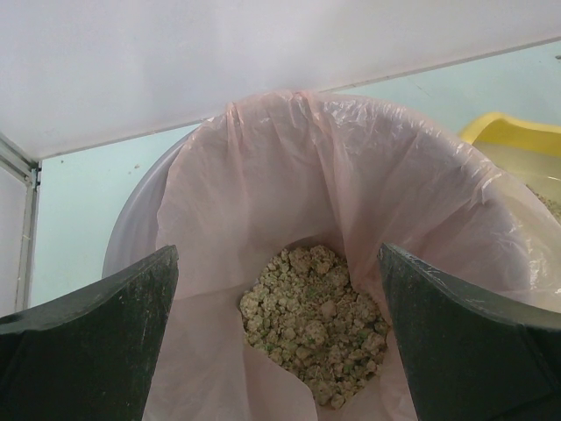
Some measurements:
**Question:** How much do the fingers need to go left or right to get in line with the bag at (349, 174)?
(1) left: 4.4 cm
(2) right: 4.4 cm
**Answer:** (2)

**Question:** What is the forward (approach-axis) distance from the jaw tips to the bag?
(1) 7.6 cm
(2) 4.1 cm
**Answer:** (1)

